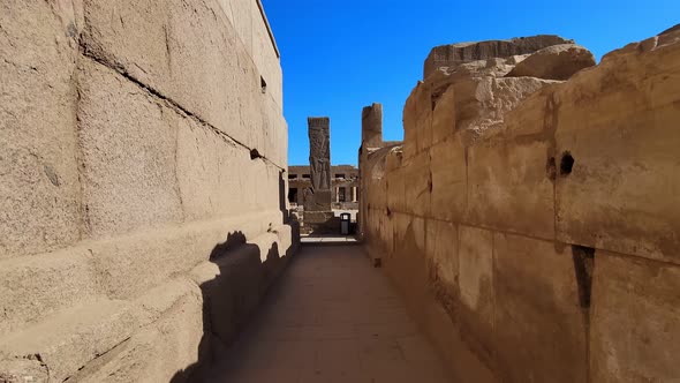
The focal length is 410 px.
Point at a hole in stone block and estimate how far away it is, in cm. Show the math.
Location: (583, 271)
Edges: (582, 246), (586, 307)
Size in pixels = sqrt((586 - 582)^2 + (307 - 246)^2) = 61 px
Actual size: about 33.2 cm
Depth = focal length * actual size / size in pixels = 410 * 33.2 / 61 = 223.1 cm
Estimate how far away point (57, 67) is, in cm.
239.3
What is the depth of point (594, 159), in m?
2.12
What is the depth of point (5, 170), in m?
2.09
